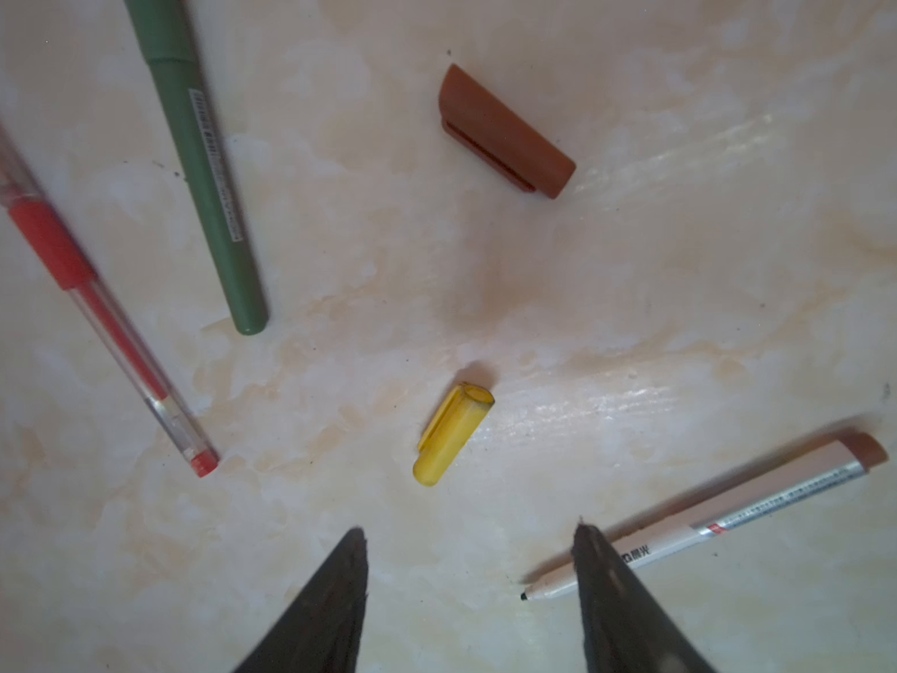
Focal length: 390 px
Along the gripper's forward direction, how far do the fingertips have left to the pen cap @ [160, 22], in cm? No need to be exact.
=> 8
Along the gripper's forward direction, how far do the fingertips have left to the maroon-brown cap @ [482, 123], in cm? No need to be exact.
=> 6
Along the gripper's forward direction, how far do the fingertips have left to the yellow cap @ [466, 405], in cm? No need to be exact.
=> 5
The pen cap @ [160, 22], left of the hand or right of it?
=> left
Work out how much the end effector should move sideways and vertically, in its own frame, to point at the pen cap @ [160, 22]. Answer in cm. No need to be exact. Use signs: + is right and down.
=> [-9, -11]
